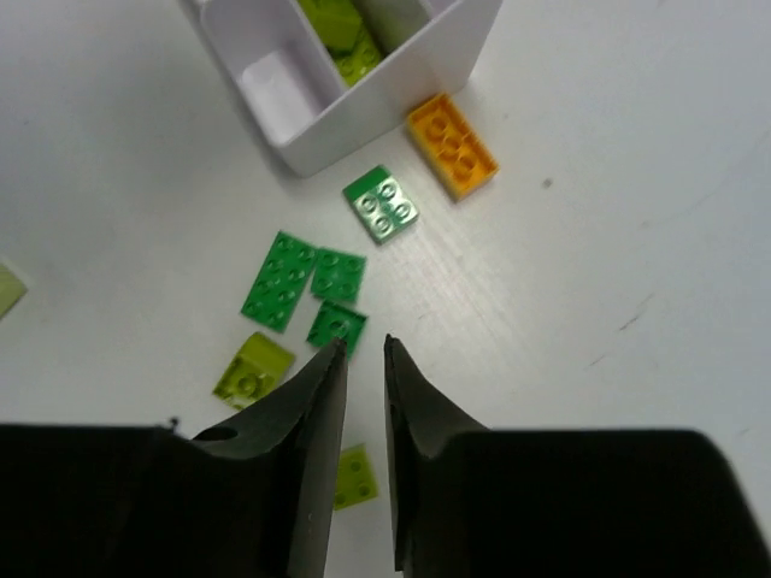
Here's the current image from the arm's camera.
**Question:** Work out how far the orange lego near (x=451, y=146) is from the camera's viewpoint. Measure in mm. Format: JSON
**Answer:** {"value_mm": 319}

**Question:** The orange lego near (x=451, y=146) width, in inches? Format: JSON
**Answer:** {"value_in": 1.4}

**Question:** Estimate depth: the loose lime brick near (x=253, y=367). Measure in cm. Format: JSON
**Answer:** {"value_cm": 31.0}

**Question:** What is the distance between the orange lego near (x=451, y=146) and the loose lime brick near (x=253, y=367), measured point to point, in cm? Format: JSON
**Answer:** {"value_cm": 19.9}

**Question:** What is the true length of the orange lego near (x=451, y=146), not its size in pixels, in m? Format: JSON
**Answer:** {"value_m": 0.067}

